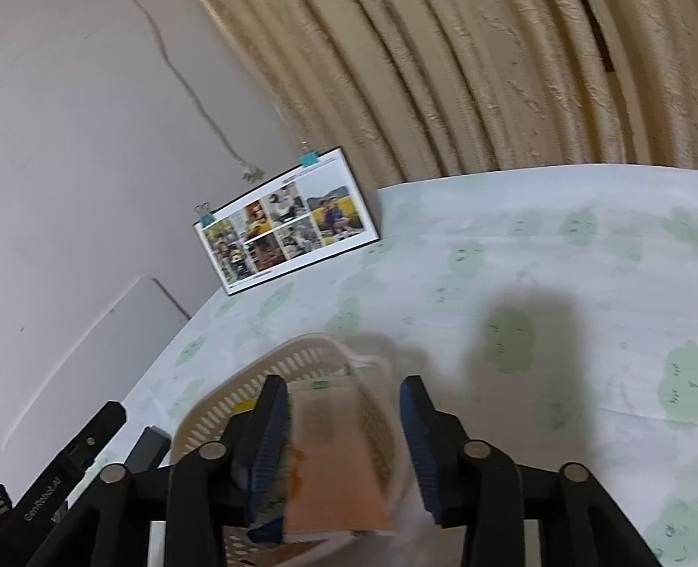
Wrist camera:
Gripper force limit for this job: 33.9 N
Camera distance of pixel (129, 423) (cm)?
Pixel (129, 423) sits about 42 centimeters away.
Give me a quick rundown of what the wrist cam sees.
A black two-finger gripper is over a pale plastic basket holding a translucent orange packet and some other items. Behind it, a board with a grid of photos is propped up with teal clips on it, next to a plain wall. Beige curtains hang across the back.
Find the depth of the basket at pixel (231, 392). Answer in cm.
I'd say 26 centimeters.
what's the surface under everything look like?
White cover with pale green blotchy prints
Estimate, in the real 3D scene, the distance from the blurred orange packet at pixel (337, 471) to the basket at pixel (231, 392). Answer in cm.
Best guess: 15 centimeters.
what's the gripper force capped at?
The gripper force is capped at 33.9 N.
